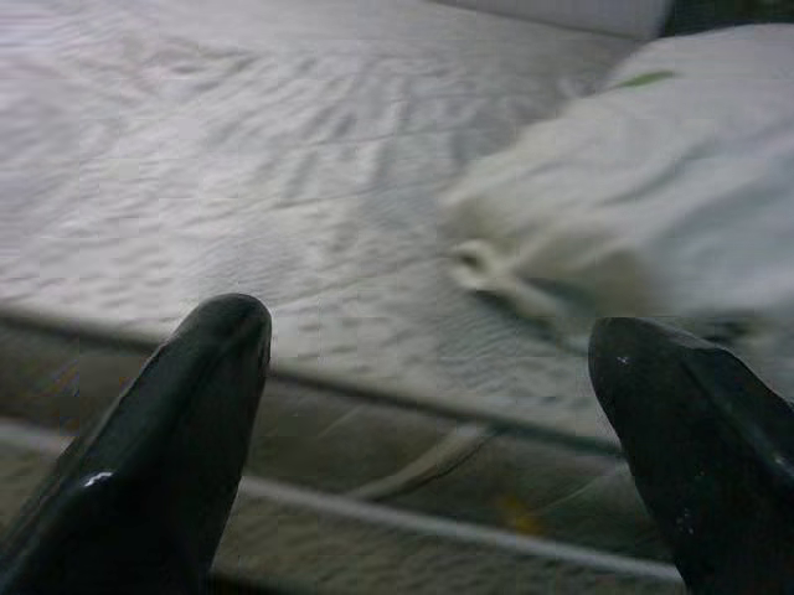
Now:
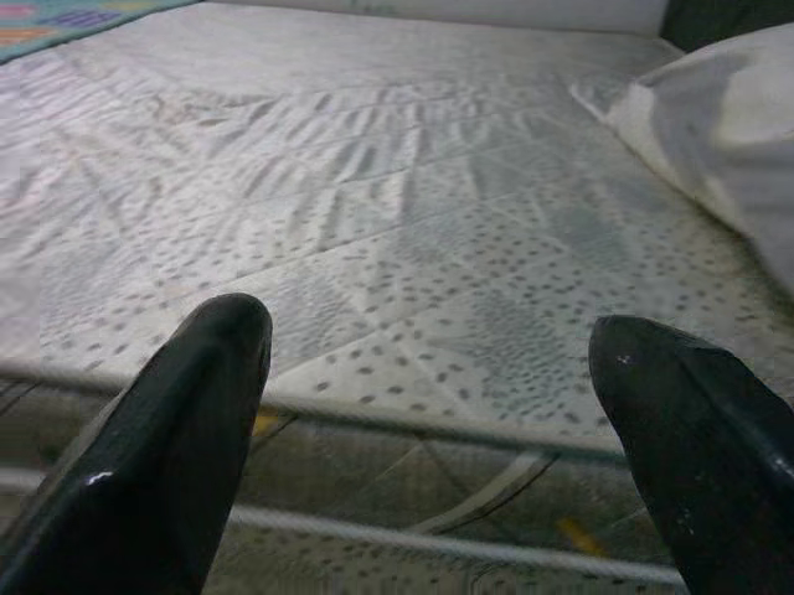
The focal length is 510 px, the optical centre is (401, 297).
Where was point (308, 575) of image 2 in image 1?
[236, 538]
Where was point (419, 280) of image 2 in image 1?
[382, 245]
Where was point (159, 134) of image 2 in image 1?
[128, 75]
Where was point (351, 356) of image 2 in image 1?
[301, 312]
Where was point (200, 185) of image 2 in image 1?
[164, 129]
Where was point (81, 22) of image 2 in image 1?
out of view
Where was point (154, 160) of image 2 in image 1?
[118, 100]
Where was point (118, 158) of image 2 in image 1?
[79, 93]
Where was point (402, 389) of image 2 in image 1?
[349, 350]
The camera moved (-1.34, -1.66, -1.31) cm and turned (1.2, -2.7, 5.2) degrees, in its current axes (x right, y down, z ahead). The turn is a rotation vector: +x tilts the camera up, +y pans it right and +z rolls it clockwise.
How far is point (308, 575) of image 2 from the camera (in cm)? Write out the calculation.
In image 1: (236, 538)
Lens distortion: small
With the camera's turn undone = (236, 538) rotated by (-1.2, 2.7, -5.2) degrees = (283, 561)
Parallax in x = 283 − 308 = -25 px
Pixels from centre = 283 − 401 = -118 px
Depth = (focal length × move right − pixels from centre × move ahead) / parallax = (510 × (-1.34) − (-118) × (-1.31)) / (-25) = (-683.4 − 154.58) / (-25) = -837.98 / (-25) = 33.5 cm
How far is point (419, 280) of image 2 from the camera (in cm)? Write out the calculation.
In image 1: (382, 245)
Lens distortion: small
With the camera's turn undone = (382, 245) rotated by (-1.2, 2.7, -5.2) degrees = (402, 257)
Parallax in y = 257 − 280 = -23 px
Pixels from centre = 257 − 297 = -40 px
Depth = (focal length × move down − pixels from centre × move ahead) / parallax = (510 × (-1.66) − (-40) × (-1.31)) / (-23) = (-846.6 − 52.4) / (-23) = -899 / (-23) = 39.1 cm
